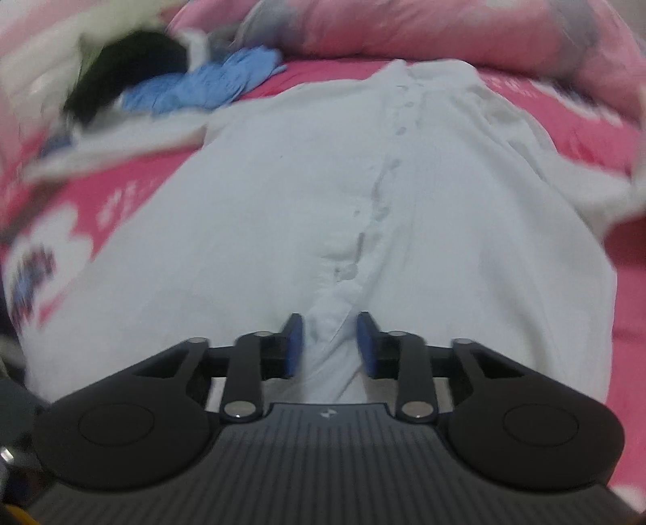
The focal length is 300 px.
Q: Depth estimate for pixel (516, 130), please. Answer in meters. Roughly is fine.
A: Around 0.26 meters.
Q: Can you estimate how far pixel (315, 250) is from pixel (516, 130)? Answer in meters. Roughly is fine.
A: roughly 0.25 meters
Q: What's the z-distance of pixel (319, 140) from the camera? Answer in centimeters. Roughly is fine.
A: Roughly 29 centimeters from the viewpoint.
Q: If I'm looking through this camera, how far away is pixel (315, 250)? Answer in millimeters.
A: 195 millimeters, roughly.
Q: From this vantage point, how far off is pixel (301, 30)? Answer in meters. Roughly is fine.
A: About 0.48 meters.
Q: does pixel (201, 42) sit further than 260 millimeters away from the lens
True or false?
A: true
